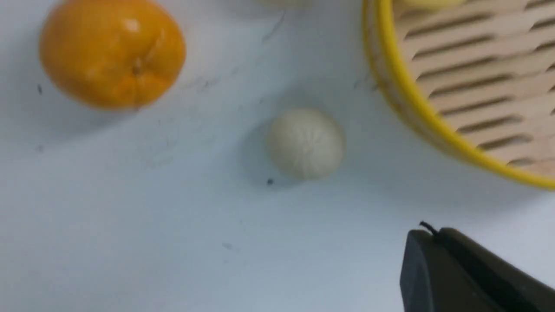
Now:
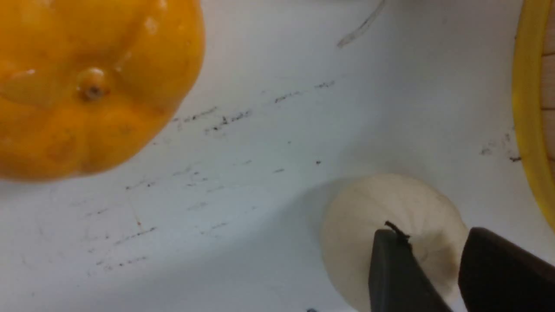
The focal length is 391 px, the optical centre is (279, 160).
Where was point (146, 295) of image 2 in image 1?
[176, 187]
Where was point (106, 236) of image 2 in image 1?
[151, 155]
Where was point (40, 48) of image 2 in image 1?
[116, 53]
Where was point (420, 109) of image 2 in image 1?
[316, 65]
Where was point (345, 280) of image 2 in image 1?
[274, 159]
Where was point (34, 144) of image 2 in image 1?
[116, 93]
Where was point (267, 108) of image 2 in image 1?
[229, 74]
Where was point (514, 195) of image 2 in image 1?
[378, 109]
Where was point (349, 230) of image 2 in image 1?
[274, 133]
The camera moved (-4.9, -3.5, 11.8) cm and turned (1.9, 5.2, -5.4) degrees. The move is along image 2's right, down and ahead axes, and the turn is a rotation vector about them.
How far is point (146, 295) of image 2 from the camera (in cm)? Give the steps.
Same point in image 1: (176, 187)
Lens distortion: small
With the camera's turn undone = (176, 187) rotated by (-1.9, -5.2, 5.4) degrees = (134, 189)
Parallax in y = 189 − 295 = -106 px
Pixels from centre = 189 − 160 = 29 px
Depth = (focal length × move down − pixels from centre × move ahead) / parallax = (391 × (-3.5) − 29 × 11.8) / (-106) = (-1368.5 − 342.2) / (-106) = -1710.7 / (-106) = 16.1 cm
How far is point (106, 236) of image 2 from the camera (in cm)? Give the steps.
Same point in image 1: (151, 155)
Lens distortion: small
With the camera's turn undone = (151, 155) rotated by (-1.9, -5.2, 5.4) degrees = (111, 154)
Parallax in y = 154 − 236 = -82 px
Pixels from centre = 154 − 160 = -6 px
Depth = (focal length × move down − pixels from centre × move ahead) / parallax = (391 × (-3.5) − (-6) × 11.8) / (-82) = (-1368.5 − (-70.8)) / (-82) = -1297.7 / (-82) = 15.8 cm
